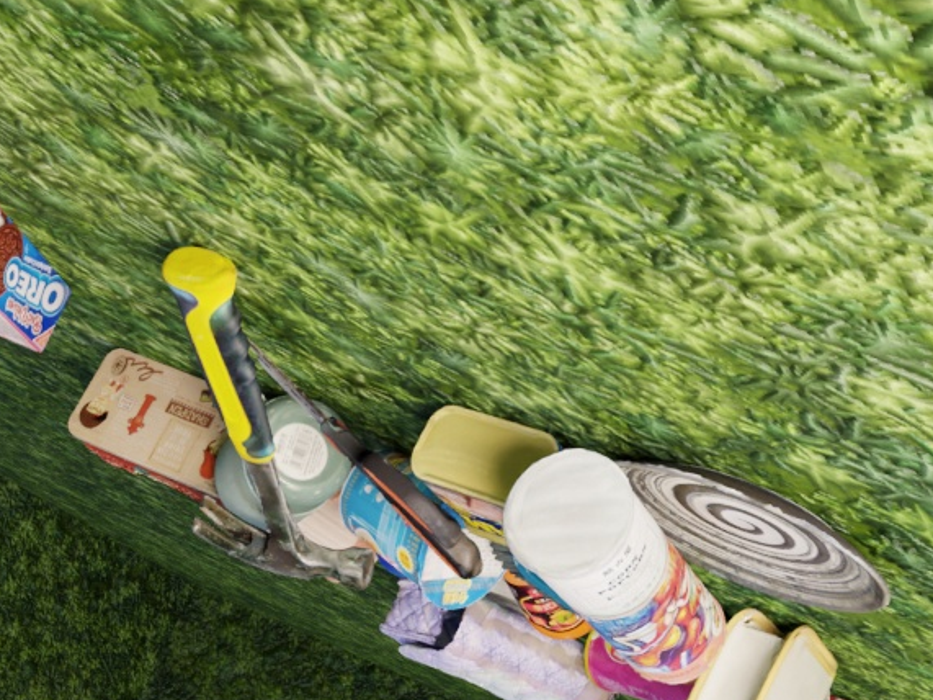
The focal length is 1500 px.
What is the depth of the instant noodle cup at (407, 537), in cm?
108.7
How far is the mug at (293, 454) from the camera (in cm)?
110.5
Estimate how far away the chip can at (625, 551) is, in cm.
86.2
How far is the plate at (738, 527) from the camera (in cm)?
83.3
